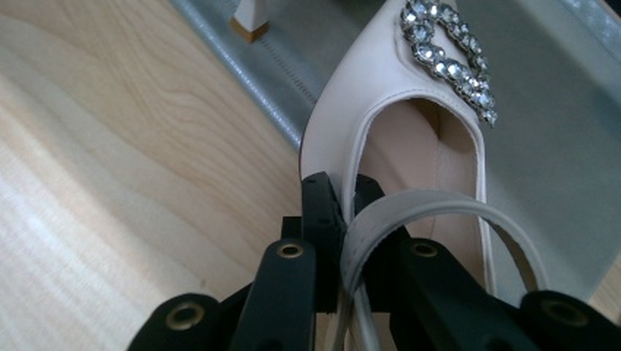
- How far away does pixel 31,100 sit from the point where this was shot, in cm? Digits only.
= 14.5
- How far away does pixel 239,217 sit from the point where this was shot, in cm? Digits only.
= 15.2
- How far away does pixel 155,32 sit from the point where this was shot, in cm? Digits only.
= 16.7
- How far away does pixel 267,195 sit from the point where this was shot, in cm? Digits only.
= 15.8
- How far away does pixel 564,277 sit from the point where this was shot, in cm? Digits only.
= 18.1
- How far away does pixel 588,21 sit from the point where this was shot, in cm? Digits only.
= 24.2
